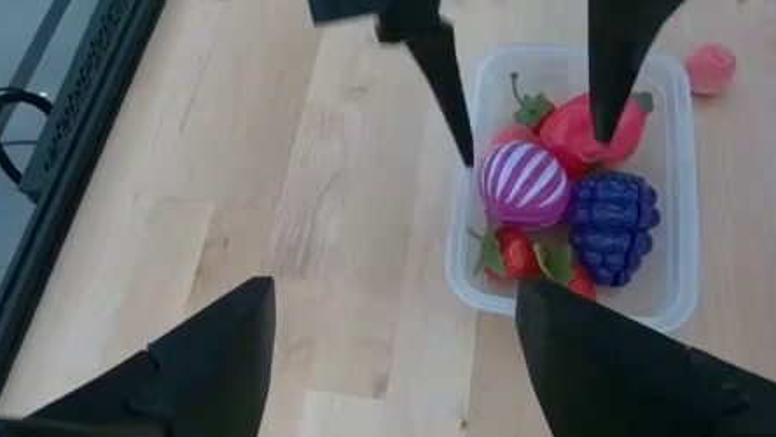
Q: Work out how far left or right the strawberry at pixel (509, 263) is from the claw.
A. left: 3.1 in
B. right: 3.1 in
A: B
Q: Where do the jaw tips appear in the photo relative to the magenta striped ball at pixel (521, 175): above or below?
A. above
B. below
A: B
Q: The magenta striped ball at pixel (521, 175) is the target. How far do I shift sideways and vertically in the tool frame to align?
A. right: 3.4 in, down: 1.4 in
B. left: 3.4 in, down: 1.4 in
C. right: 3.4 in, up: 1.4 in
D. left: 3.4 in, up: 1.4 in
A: A
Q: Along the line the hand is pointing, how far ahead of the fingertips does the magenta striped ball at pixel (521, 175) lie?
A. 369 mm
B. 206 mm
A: B
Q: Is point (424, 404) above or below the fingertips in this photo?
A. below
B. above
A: A
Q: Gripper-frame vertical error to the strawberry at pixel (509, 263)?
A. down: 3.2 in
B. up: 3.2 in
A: A
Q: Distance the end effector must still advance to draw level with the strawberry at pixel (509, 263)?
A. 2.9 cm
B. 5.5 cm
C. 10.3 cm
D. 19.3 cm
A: D
